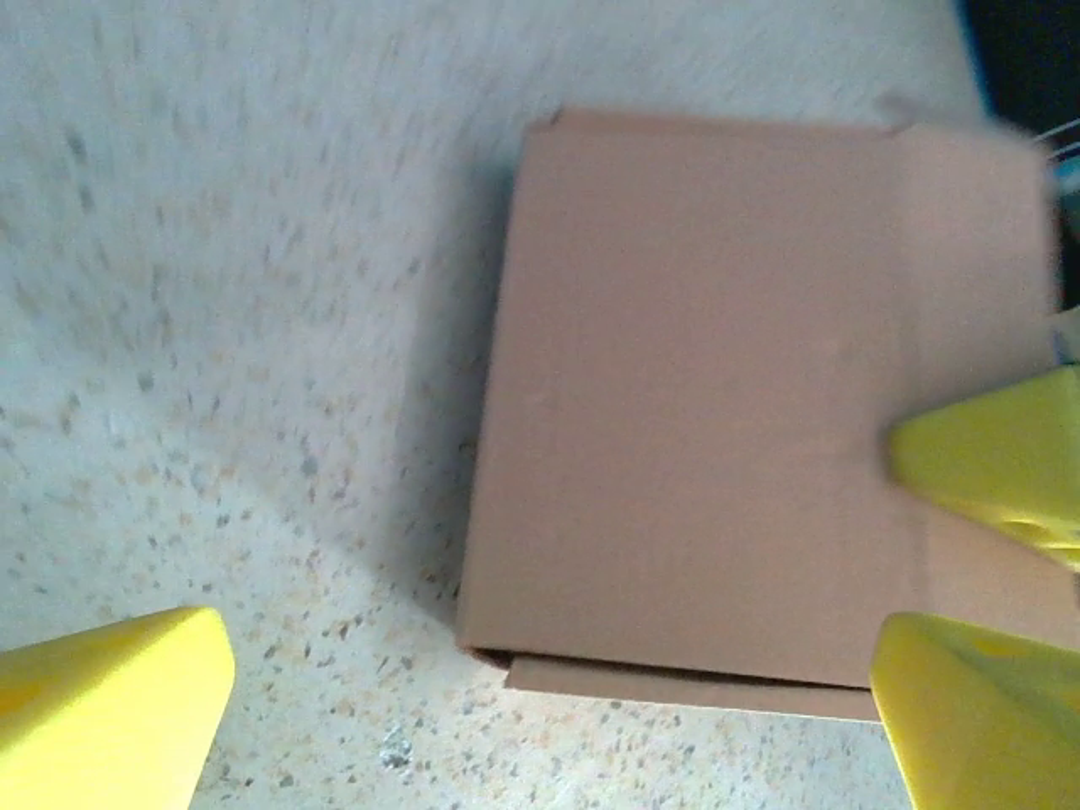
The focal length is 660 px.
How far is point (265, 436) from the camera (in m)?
0.15
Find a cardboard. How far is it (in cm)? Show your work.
Location: (733, 296)
Endpoints: (766, 709), (789, 126)
Apparent span = √((789 - 766)² + (709 - 126)²) = 583 px
Actual span ≈ 15.0 cm
Distance = focal length × actual span / apparent span = 660 × 15.0 / 583 = 17.0 cm
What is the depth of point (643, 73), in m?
0.27
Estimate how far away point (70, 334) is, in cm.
13.1
